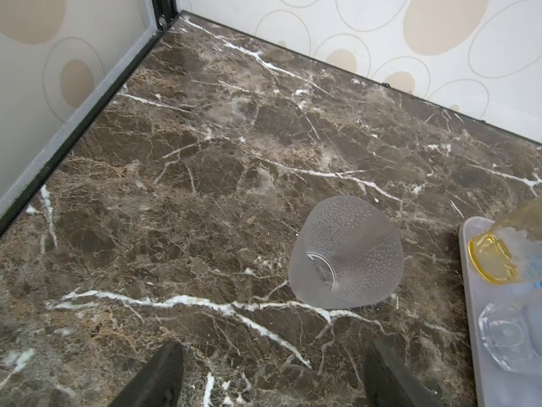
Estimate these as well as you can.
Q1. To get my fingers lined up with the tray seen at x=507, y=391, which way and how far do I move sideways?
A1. Right: 0.237 meters

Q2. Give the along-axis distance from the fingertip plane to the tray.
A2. 0.087 meters

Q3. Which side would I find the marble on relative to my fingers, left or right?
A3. Left

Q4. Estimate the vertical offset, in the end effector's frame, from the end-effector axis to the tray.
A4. Down: 0.174 meters

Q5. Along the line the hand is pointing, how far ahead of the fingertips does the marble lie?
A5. 0.147 meters

